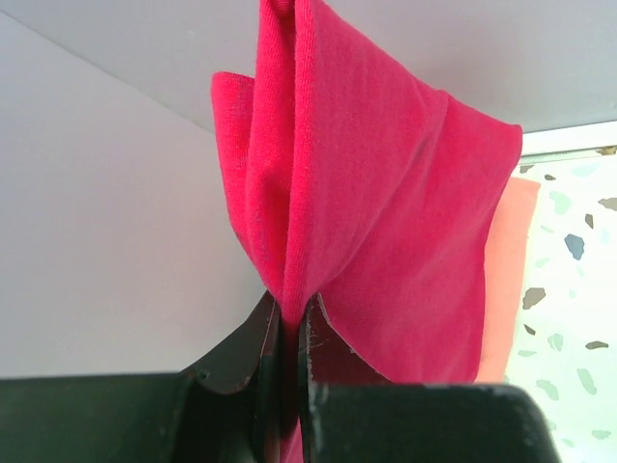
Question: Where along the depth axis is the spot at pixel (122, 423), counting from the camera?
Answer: Roughly 3.1 cm.

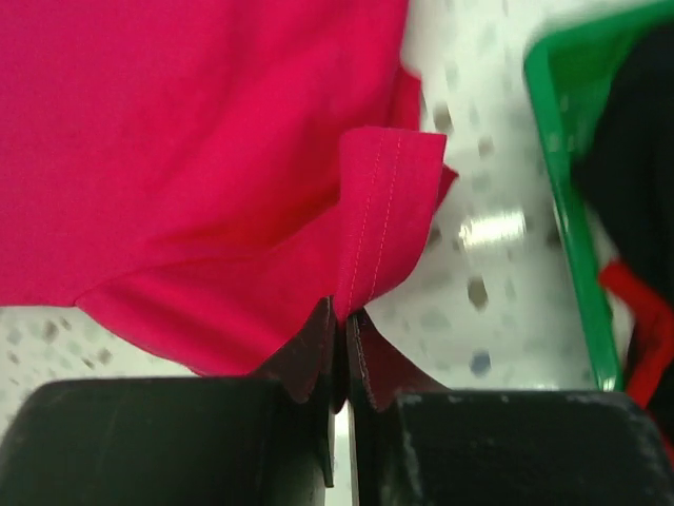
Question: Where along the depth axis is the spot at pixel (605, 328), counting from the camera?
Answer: Roughly 19.3 cm.

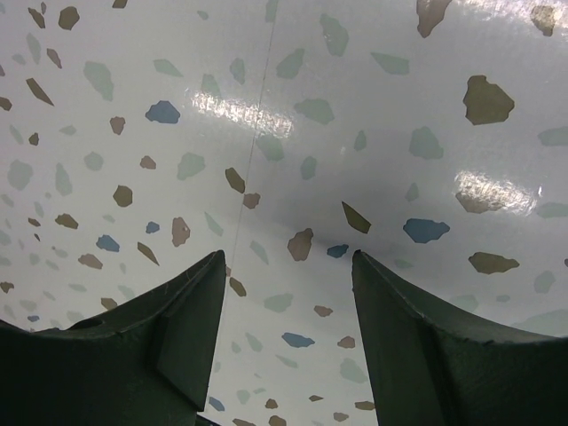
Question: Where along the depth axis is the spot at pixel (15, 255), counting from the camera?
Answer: Roughly 26.0 cm.

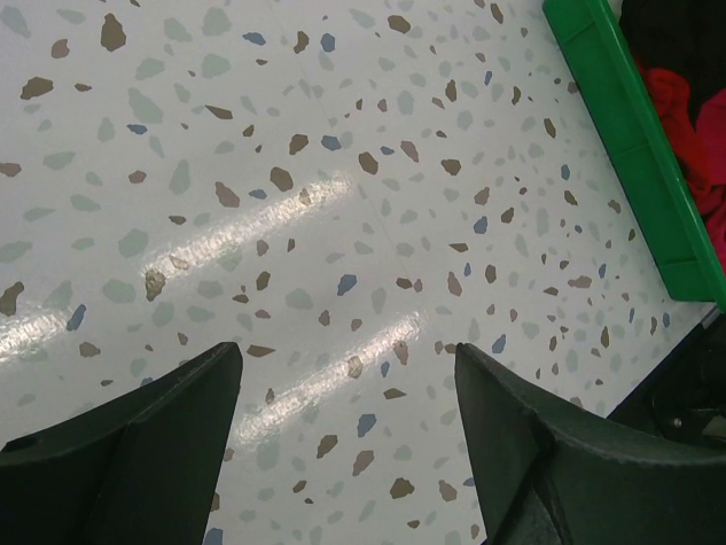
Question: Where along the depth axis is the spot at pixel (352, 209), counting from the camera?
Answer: Roughly 33.9 cm.

